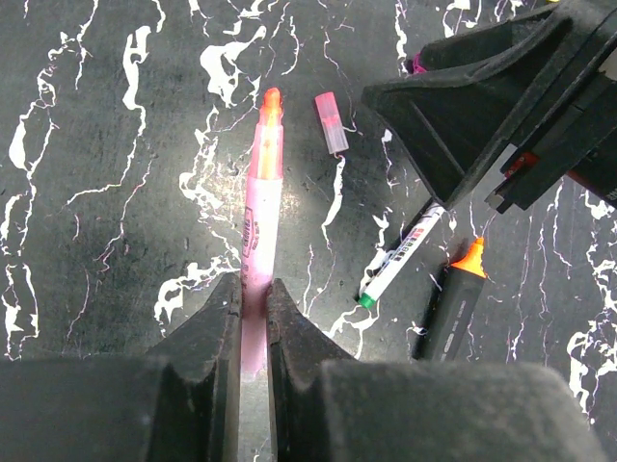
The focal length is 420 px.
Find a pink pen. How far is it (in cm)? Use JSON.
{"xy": [263, 188], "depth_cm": 12.3}
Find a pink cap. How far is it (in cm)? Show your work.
Position in the image: (326, 100)
Edge pixels: (323, 93), (339, 151)
Apparent span = √((339 - 323)² + (151 - 93)²) = 60 px
Physical span ≈ 3.8 cm
Distance from the camera = focal length × physical span / apparent span = 420 × 3.8 / 60 = 26.6 cm
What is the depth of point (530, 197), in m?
0.17
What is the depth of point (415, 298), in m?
0.30
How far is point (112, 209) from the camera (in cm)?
25.4
